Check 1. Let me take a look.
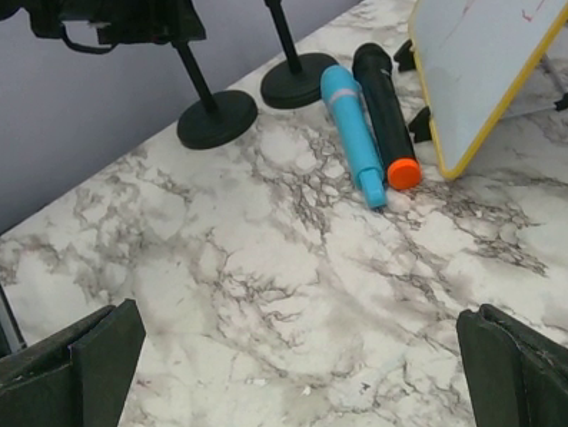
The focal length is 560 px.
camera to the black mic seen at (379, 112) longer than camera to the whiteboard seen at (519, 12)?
Yes
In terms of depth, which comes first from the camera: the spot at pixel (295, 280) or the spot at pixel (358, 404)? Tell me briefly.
Pretty sure it's the spot at pixel (358, 404).
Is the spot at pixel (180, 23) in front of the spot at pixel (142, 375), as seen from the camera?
No
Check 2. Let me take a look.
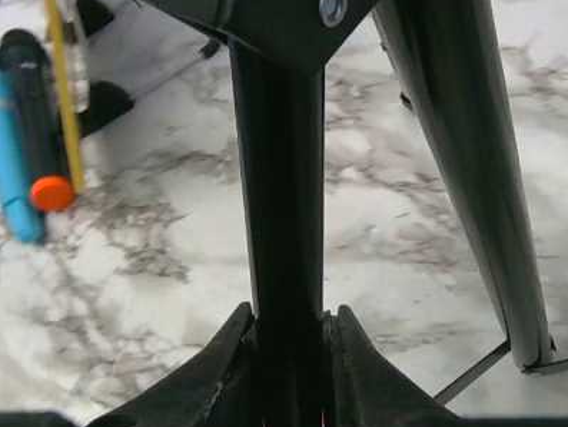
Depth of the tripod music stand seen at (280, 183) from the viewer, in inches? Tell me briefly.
3.2 inches.
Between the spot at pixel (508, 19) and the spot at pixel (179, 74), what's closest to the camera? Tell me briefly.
Pretty sure it's the spot at pixel (508, 19).
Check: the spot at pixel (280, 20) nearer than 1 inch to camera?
No
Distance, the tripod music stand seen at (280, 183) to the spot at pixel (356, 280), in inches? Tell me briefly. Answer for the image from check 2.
10.6 inches or so.
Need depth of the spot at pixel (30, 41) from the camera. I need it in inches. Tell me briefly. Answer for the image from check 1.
Roughly 28.5 inches from the viewpoint.
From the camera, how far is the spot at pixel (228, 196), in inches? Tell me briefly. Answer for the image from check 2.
16.7 inches or so.
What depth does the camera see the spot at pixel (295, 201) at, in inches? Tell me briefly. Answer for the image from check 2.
Roughly 3.3 inches from the viewpoint.
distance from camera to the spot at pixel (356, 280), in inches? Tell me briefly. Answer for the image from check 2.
About 13.5 inches.
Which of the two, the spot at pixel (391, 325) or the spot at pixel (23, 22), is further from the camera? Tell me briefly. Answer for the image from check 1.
That would be the spot at pixel (23, 22).
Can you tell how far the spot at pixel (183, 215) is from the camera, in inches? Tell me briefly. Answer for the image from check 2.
I'd say 17.2 inches.
